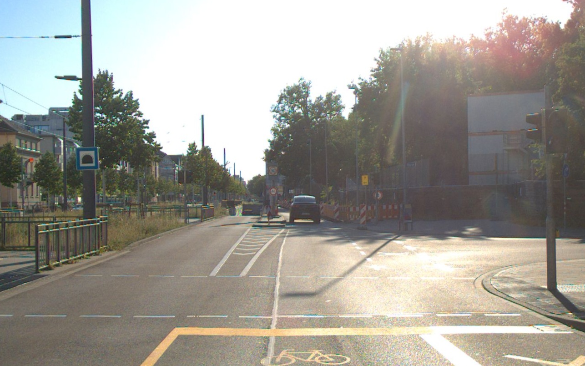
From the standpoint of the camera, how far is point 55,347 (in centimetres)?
784

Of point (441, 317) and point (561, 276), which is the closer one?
point (441, 317)

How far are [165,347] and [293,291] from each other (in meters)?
4.84

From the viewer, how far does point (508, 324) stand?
9.27 m

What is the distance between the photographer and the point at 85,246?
1923cm

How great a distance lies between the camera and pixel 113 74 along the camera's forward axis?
101 feet

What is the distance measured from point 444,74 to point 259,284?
198 feet

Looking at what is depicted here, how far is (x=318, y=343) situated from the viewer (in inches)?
319

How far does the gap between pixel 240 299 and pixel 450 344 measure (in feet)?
15.0

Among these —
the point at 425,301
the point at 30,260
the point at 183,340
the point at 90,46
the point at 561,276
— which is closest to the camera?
the point at 183,340

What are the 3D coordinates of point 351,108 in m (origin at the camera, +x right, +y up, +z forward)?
(5.96, 7.20, 74.29)

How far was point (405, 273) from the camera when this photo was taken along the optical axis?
15.8 meters

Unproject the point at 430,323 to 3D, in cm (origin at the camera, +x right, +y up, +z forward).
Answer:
(177, -172, 932)

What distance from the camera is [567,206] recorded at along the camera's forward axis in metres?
35.1

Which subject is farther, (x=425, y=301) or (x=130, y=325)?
(x=425, y=301)

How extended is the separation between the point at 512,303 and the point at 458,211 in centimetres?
3729

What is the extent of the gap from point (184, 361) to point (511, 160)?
49.8 metres

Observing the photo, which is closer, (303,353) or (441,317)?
(303,353)

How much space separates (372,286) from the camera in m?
13.5

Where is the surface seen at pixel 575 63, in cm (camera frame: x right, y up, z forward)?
(1276, 516, 3254)

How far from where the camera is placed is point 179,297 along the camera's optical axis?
39.2ft

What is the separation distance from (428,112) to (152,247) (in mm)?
47416

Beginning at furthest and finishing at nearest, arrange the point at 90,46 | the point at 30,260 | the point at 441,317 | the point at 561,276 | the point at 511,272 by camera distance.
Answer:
the point at 90,46
the point at 30,260
the point at 511,272
the point at 561,276
the point at 441,317
